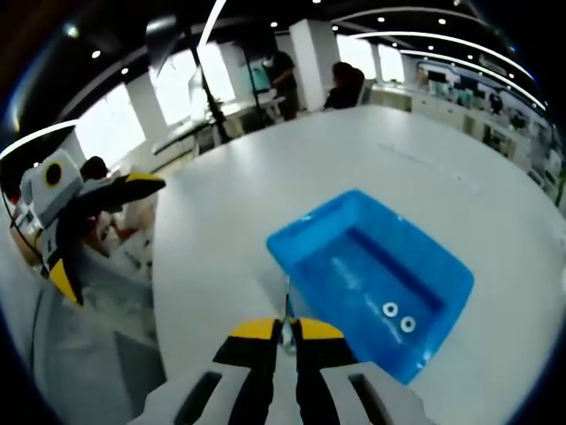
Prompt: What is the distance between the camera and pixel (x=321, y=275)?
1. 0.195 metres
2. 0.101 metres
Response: 1. 0.195 metres

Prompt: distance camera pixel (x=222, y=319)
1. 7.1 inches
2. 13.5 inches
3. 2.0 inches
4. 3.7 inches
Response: 1. 7.1 inches

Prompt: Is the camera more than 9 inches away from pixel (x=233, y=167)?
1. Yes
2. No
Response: 1. Yes

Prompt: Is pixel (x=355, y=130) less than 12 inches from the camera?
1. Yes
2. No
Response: 2. No

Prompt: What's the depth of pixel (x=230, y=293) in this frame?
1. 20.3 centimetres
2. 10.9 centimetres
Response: 1. 20.3 centimetres

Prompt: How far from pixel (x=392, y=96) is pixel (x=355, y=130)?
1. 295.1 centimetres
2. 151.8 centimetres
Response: 1. 295.1 centimetres

